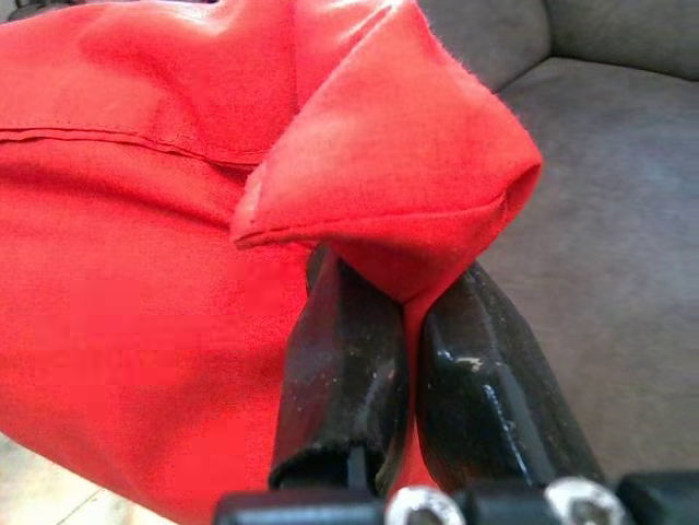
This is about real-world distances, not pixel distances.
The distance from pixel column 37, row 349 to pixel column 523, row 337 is 11.8 cm.
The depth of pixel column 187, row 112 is 10.8 cm.
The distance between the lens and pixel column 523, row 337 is 6.1 cm.
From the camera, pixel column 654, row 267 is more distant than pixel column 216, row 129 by 25.8 cm.
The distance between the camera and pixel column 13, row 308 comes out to 11.4 cm.
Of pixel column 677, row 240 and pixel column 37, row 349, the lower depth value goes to pixel column 37, row 349.
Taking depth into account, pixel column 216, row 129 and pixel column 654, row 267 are 38.9 cm apart.
